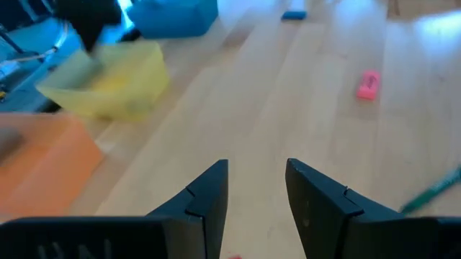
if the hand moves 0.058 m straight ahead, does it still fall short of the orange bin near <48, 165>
Yep
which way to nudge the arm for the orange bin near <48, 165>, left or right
Left, judging by the image.
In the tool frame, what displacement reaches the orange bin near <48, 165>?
Move 0.226 m left, 0.074 m down and 0.143 m forward.
